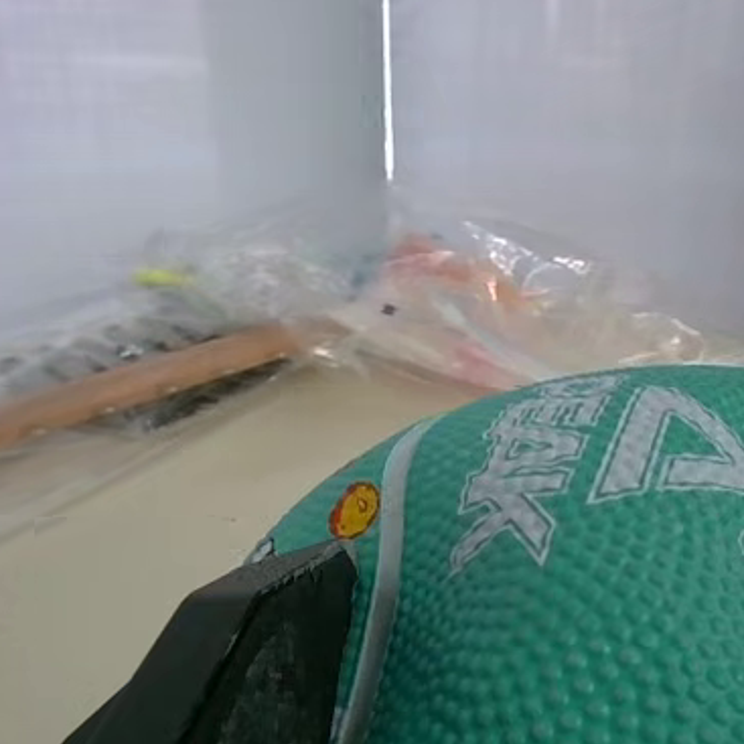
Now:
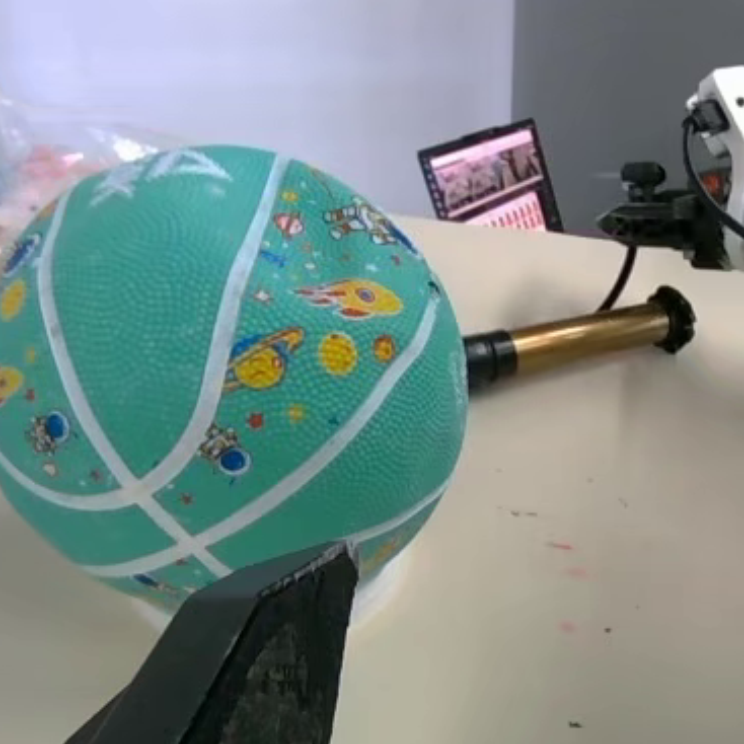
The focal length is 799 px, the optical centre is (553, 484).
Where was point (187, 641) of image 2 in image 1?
on the gripper
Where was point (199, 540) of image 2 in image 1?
out of view
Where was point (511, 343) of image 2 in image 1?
out of view
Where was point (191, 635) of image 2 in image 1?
on the gripper
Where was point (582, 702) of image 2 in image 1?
out of view
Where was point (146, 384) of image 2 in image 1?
out of view
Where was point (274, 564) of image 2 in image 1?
on the gripper
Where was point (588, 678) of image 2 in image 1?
out of view
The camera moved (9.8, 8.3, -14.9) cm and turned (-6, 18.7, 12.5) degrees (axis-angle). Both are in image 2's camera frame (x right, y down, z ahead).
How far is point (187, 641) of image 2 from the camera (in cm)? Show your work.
Match in image 1: it moves with the camera, so can't triangulate
Depth by eye ≈ 6.8 cm
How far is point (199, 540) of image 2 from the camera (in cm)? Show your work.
Match in image 1: out of view, so can't triangulate
Depth by eye ≈ 21.3 cm
